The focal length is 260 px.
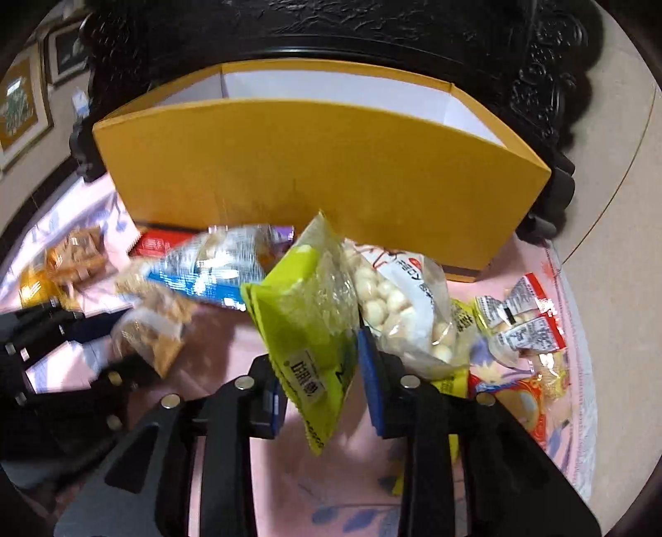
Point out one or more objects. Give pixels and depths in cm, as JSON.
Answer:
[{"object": "open yellow box", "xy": [323, 177], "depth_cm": 13.5}, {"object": "lime-green snack bag", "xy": [306, 322], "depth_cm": 8.9}]

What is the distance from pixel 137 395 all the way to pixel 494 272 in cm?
30.5

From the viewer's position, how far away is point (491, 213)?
133mm

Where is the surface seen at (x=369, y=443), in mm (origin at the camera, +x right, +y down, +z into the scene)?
(23, 98, 118)

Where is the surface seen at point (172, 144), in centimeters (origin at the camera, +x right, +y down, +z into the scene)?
(-9.7, -7.8, 12.3)

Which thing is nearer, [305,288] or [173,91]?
[305,288]

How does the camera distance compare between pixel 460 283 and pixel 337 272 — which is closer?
pixel 337 272

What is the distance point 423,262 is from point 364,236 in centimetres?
4.7

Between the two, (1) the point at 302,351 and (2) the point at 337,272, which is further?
(2) the point at 337,272

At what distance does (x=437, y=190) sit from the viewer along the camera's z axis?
129mm

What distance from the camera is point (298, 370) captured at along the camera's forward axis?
0.268 feet

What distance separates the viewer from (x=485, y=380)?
0.469ft

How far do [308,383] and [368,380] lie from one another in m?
0.022

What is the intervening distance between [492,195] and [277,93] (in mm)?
299

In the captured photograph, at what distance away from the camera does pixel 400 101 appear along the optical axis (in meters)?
0.265

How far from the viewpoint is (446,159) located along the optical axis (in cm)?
11.2

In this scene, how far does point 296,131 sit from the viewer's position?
11.4cm

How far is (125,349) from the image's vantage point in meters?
0.099
